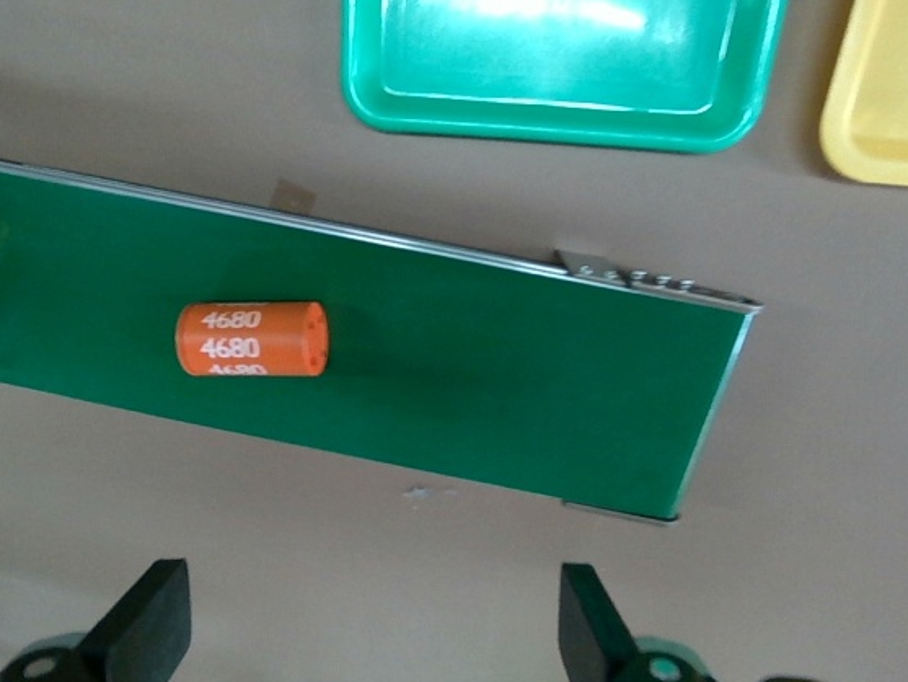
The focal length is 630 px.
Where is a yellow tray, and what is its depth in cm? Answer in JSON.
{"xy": [881, 121], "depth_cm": 38.3}
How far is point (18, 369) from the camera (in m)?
0.43
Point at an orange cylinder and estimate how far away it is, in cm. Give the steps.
Location: (225, 338)
Opposite edges: (176, 339), (328, 339)
Apparent span = 328 − 176 = 152 px
True span ≈ 8.1 cm
Depth = focal length × true span ÷ apparent span = 630 × 8.1 ÷ 152 = 33.6 cm
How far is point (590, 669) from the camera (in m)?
0.12
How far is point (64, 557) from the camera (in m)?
0.59
